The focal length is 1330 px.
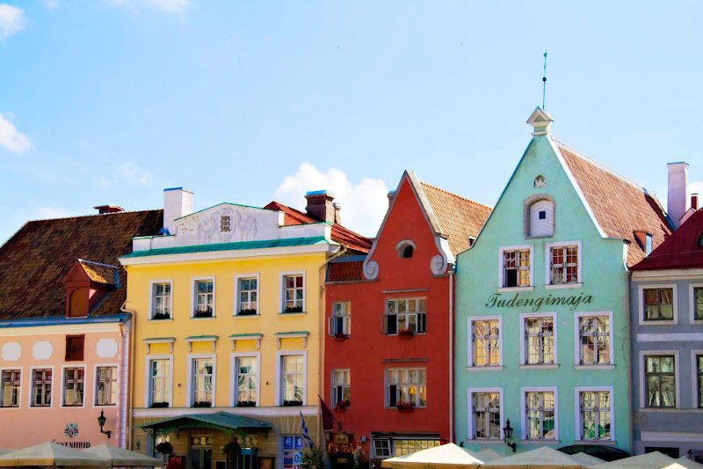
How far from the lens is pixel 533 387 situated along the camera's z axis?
42625 mm

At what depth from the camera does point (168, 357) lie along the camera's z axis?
4975cm

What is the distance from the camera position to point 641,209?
48.5 meters

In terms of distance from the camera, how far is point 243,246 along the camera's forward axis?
160 feet

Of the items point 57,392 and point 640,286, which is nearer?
point 640,286

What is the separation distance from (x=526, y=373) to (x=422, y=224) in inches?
248

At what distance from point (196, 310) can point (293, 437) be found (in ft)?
21.0

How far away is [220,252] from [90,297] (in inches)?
245

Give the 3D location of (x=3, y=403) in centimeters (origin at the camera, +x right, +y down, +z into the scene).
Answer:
(-1384, 670, 5269)

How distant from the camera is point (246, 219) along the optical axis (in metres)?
49.3

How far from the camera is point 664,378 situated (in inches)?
1601

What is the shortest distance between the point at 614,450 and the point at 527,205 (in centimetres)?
853

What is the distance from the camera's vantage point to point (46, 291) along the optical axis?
5384 centimetres

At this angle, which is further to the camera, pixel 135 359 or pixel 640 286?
pixel 135 359

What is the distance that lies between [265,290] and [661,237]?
14446mm

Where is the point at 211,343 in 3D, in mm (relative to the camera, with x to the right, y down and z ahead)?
(-5164, 4014, 48875)

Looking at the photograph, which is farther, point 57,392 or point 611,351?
point 57,392

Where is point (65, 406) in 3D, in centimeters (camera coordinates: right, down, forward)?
(-1104, 665, 5119)

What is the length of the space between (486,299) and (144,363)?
14047mm

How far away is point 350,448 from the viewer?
45.4 metres

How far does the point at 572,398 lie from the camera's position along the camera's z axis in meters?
41.8
